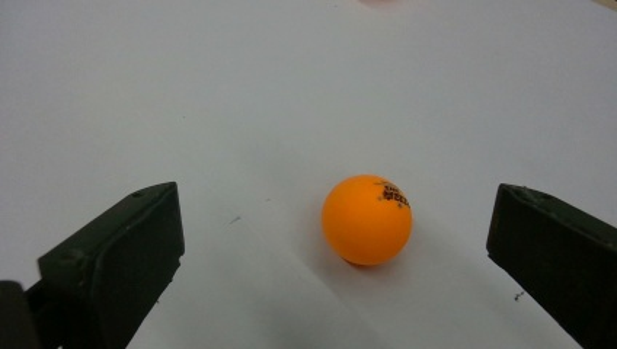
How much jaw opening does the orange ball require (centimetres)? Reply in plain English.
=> Something like 3.7cm.
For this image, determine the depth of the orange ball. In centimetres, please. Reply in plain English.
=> Depth: 12.5cm.
